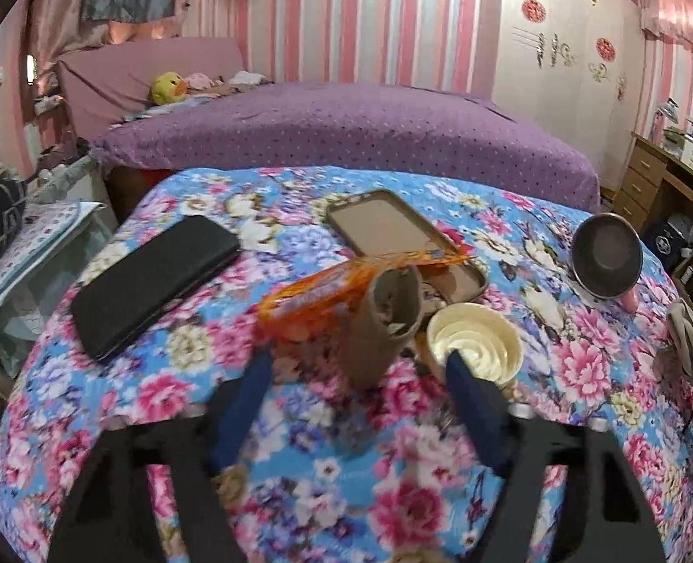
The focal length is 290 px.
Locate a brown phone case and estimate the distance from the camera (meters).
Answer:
(393, 234), 0.245 meters

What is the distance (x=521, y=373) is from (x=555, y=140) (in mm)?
1183

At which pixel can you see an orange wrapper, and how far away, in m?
(322, 290), 0.156 m

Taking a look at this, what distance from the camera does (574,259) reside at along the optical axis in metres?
0.216

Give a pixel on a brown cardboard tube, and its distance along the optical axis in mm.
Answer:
[384, 324], 119 mm

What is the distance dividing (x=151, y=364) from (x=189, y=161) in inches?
37.84

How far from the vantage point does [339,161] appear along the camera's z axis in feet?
2.723

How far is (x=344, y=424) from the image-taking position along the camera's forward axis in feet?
0.446

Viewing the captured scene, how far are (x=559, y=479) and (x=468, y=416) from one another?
100mm

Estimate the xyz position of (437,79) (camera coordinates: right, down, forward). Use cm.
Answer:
(82.6, -185.1, 211.8)

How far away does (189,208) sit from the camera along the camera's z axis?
10.68 inches

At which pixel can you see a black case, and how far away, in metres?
(152,281), 0.183 metres

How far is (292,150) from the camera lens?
821 millimetres

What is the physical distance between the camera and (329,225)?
0.838 ft

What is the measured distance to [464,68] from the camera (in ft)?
6.543

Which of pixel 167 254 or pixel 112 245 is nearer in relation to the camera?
pixel 167 254

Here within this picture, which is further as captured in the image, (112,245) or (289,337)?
(112,245)

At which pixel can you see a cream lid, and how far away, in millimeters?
[474,343], 166 millimeters

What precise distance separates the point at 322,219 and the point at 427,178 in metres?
0.144

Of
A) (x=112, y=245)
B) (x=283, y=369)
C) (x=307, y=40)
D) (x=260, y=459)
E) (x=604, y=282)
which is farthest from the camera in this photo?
(x=307, y=40)

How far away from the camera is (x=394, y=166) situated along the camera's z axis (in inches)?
32.31

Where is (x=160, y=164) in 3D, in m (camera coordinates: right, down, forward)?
(-0.707, -0.434, 0.874)
